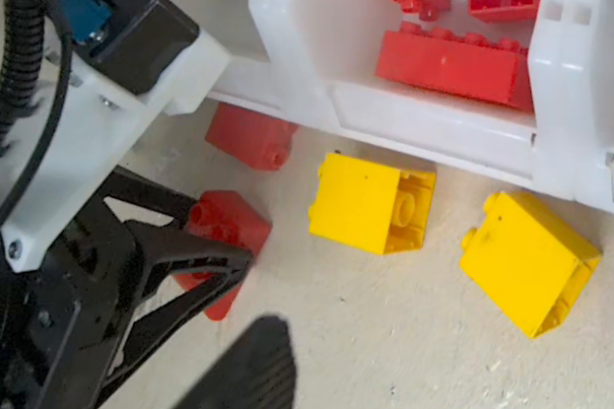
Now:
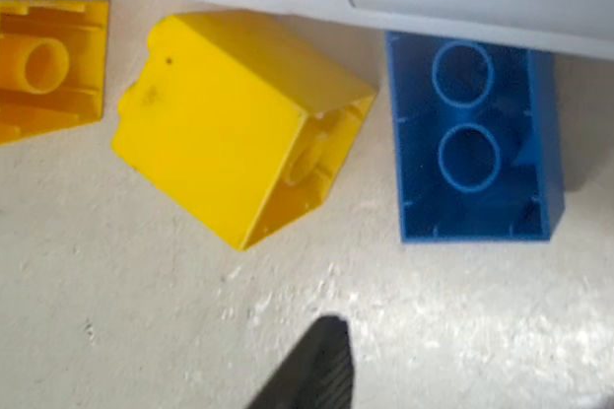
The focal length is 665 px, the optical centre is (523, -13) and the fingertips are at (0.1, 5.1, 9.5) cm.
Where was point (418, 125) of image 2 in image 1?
out of view
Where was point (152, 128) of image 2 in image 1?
[484, 257]
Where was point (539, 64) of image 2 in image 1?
out of view
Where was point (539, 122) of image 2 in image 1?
out of view
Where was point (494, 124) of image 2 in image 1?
out of view
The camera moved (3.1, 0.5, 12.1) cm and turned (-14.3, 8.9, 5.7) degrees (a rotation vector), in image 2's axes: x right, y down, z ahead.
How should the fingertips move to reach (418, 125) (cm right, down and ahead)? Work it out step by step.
Match in image 1: out of view, so can't triangulate
Depth by eye ≈ 14.1 cm
Right of the camera ≈ -2.2 cm
Down from the camera ≈ 2.7 cm
Offset = (right, down, depth) − fingertips = (-2.2, 2.7, 14.1) − (0.1, 5.1, 9.5) = (-2.3, -2.4, 4.6) cm
Between the fingers? no
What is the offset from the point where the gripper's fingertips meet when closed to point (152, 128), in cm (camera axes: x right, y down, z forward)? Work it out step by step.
Match in image 1: (484, 257)
Lens distortion: small
Corrected for the turn = (484, 257) rotated by (14.3, -8.9, -5.7) degrees = (402, 88)
Parallax in x = 402 − 152 = 250 px
Pixels from centre = 402 − 523 = -121 px
Depth = (focal length × move right − pixels from centre × move ahead) ÷ parallax = (665 × 3.1 − (-121) × 12.1) ÷ 250 = (2061.5 − (-1464.1)) ÷ 250 = 3525.6 ÷ 250 = 14.1 cm
Right of the camera ≈ -7.9 cm
Down from the camera ≈ 2.8 cm
Offset = (right, down, depth) − fingertips = (-7.9, 2.8, 14.1) − (0.1, 5.1, 9.5) = (-8.0, -2.3, 4.6) cm
Between the fingers? no
